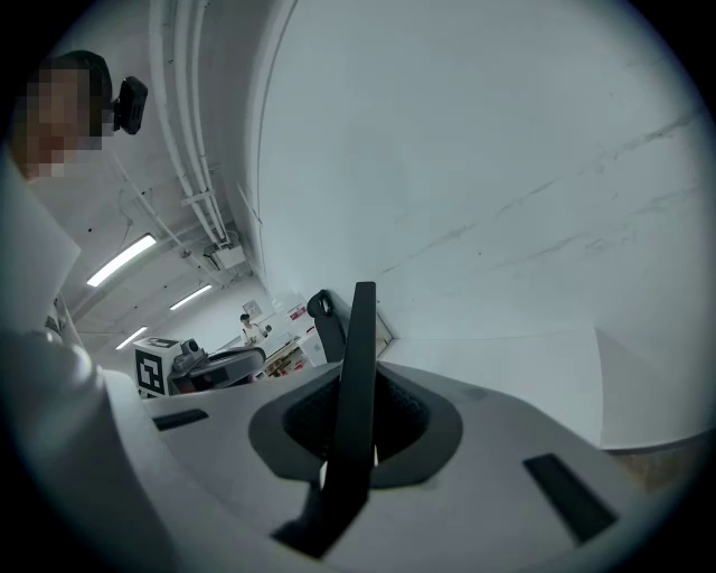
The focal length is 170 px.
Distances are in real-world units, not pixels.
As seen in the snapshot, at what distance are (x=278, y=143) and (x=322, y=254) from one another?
0.644m

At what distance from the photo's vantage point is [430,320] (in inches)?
21.14

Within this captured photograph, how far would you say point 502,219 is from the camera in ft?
0.841

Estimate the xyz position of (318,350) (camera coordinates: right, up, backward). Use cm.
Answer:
(-40.4, -67.2, -157.0)

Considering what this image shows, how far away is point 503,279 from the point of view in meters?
0.303

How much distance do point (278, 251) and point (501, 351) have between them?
1790 mm

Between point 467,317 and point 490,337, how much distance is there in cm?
8.9

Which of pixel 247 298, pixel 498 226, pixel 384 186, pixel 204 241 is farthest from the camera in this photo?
pixel 247 298

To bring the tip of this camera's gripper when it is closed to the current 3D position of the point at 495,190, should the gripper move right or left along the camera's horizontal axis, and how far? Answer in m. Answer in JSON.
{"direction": "right", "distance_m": 0.261}

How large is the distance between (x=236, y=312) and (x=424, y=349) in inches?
241.34

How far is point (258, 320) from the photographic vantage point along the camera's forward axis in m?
5.159

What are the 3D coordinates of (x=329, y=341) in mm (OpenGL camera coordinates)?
(-199, -397, -1084)

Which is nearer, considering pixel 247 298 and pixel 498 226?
pixel 498 226

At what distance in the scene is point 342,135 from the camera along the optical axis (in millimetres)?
417

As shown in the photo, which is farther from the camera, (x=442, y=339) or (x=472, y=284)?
(x=442, y=339)

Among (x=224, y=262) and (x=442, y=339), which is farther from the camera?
(x=224, y=262)

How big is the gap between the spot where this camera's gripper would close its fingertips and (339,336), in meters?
0.840

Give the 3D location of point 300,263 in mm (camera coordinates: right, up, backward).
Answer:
(-449, 146, -1242)

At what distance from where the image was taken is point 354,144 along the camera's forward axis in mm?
409

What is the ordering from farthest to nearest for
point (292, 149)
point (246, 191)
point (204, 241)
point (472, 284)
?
1. point (204, 241)
2. point (246, 191)
3. point (292, 149)
4. point (472, 284)

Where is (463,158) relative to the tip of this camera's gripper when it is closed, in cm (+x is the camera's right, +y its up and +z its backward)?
(20.9, 29.4, -14.6)

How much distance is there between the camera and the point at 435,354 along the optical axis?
497mm

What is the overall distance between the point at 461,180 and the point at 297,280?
4.993 feet

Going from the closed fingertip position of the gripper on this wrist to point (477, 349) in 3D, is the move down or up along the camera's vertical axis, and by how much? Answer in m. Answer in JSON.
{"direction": "down", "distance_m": 0.136}

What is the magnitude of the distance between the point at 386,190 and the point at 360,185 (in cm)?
10.0

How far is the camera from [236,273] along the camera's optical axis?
4683 millimetres

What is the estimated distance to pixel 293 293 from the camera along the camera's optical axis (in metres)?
1.704
